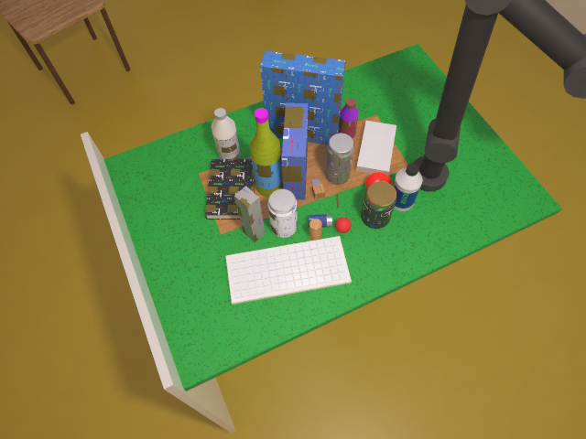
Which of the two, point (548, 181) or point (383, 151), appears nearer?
point (383, 151)

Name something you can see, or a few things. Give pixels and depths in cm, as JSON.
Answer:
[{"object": "jar", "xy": [339, 158], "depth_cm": 122.0}, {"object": "ball", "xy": [343, 225], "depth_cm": 122.8}]

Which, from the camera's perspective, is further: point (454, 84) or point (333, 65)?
point (333, 65)

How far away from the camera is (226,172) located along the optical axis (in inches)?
52.46

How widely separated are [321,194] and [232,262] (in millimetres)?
307

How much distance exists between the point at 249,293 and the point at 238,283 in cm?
3.7

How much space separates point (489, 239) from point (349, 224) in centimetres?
37.1

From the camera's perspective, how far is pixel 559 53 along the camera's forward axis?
844mm

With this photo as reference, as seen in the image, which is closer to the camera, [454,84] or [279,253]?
[454,84]

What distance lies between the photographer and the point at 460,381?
1960 millimetres

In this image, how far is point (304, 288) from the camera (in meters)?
1.175

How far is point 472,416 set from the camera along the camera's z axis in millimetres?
1895

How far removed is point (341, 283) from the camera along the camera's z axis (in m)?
1.186

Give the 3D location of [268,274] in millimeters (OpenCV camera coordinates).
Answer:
(-61, 139, 1191)

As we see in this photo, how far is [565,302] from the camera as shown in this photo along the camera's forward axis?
83.22 inches

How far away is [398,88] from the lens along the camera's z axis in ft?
4.944

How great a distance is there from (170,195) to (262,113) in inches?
16.21

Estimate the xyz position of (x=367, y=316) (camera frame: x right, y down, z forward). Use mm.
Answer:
(329, 431, 2099)
